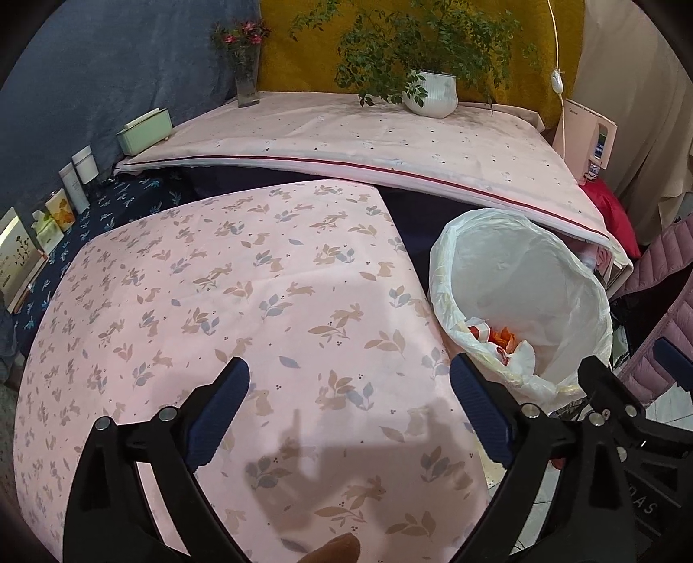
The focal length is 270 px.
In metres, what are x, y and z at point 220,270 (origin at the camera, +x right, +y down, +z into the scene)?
(-0.152, -0.012, 0.294)

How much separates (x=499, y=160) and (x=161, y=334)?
61.9 cm

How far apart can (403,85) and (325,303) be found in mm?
665

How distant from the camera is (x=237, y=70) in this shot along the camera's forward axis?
2.573 feet

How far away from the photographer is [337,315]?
24.8 centimetres

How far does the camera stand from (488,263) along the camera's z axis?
1.197 feet

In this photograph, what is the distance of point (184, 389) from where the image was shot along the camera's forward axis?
195 mm

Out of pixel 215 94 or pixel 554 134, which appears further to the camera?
pixel 215 94

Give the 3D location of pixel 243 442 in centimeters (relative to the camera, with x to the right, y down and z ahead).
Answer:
(-8.2, 12.6, 16.9)

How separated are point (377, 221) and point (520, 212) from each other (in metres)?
0.230

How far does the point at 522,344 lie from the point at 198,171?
90.9cm

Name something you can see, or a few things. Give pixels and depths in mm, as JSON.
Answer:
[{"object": "table", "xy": [243, 303], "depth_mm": 262}]

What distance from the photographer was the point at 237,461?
158mm

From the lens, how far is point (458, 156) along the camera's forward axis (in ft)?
1.377

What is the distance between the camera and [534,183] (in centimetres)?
36.9

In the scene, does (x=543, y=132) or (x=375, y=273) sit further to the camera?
(x=543, y=132)

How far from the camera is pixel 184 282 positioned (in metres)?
0.284

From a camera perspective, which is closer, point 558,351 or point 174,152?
point 558,351
